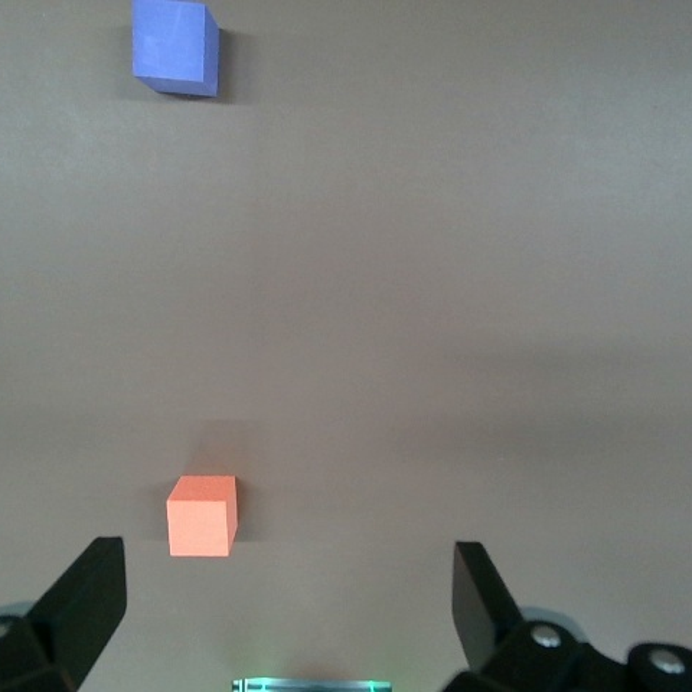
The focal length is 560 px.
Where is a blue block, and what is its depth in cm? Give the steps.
Position in the image: (175, 35)
Endpoints: (133, 48), (218, 48)
Span in pixels = 218 - 133 = 85 px
Actual span ≈ 7.2 cm
Distance = focal length · actual span / span in pixels = 560 · 7.2 / 85 = 47.4 cm
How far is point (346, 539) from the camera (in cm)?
63.3
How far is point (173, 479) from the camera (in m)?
0.614
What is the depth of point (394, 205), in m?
0.550
